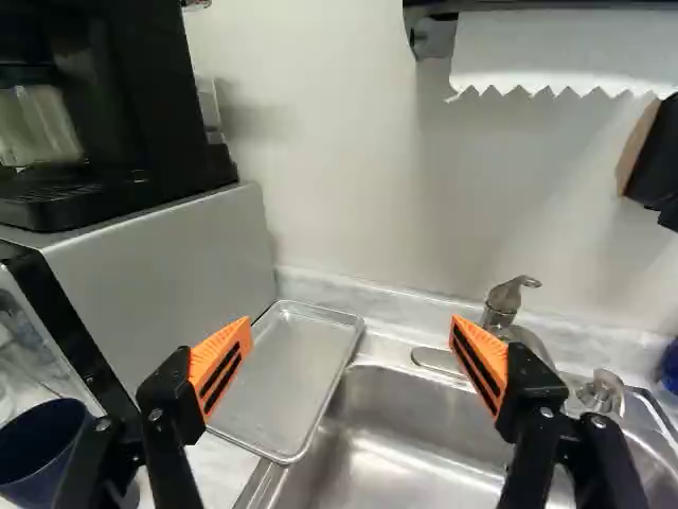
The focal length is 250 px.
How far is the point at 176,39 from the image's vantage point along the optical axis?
1.008 ft

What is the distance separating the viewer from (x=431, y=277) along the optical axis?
52.9 centimetres

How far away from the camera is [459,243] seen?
479 mm

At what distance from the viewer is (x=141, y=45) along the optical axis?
27.1cm

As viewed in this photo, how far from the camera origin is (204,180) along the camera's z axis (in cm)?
39.2

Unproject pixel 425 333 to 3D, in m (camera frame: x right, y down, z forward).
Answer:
(0.170, 0.148, 0.551)

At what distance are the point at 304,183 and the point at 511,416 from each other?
505 millimetres

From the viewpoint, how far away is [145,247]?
299 millimetres

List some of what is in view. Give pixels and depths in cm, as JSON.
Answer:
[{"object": "stainless steel sink", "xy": [408, 428], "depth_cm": 50.6}, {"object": "silver-sided microwave", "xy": [174, 287], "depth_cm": 34.3}, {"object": "brushed metal faucet", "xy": [503, 305], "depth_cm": 38.6}, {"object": "shallow silver metal tray", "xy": [289, 376], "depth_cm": 45.5}]

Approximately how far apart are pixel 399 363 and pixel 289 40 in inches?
23.75

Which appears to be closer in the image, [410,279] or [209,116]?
[209,116]

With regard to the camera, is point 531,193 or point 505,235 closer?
point 531,193

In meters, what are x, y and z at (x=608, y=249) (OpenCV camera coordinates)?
(0.426, -0.027, 0.400)

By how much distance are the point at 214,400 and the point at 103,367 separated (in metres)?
0.266

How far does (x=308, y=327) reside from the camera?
22.29 inches

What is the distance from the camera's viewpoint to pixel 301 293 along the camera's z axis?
62.6 centimetres

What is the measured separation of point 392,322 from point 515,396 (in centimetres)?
47.1

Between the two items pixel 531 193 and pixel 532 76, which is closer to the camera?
pixel 532 76
